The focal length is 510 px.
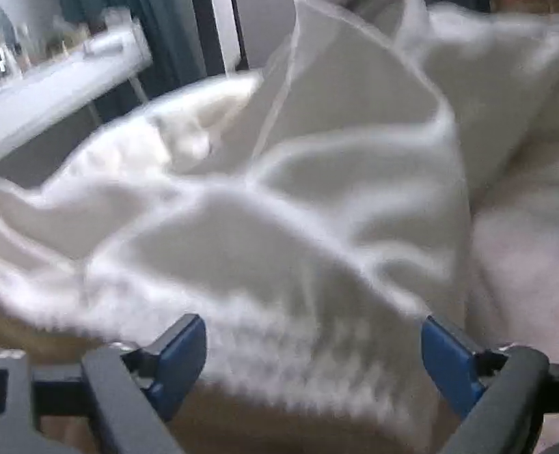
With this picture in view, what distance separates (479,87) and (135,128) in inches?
16.87

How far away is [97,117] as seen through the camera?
6.507 ft

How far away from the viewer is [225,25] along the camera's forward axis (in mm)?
1106

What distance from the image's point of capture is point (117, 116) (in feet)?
6.479

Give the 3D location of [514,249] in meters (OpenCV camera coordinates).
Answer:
(0.120, 0.012, 0.242)

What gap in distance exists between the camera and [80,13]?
1813 mm

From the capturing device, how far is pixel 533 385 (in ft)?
0.252

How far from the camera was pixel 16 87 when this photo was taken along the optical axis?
1.266 m

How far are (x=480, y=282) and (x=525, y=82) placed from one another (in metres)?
0.186

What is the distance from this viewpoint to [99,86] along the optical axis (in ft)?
5.111

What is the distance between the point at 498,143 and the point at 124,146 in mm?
406

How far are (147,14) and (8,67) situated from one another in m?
0.563

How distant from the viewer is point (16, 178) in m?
1.663

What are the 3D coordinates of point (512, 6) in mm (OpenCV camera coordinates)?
(586, -562, 1114)

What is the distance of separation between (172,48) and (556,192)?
5.732 feet

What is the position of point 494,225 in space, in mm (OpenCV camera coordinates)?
(125, 0, 279)

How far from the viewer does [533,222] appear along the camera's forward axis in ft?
0.892
